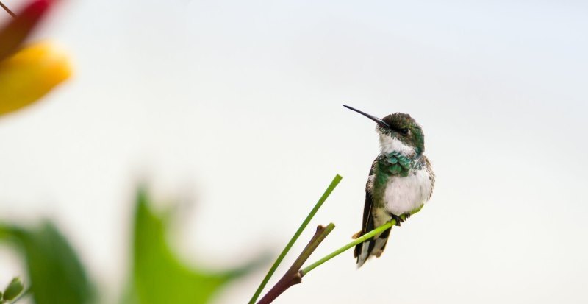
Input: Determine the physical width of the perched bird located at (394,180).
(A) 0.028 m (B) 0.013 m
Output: (A) 0.028 m
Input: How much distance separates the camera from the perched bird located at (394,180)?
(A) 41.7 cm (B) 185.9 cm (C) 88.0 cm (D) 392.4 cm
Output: (A) 41.7 cm
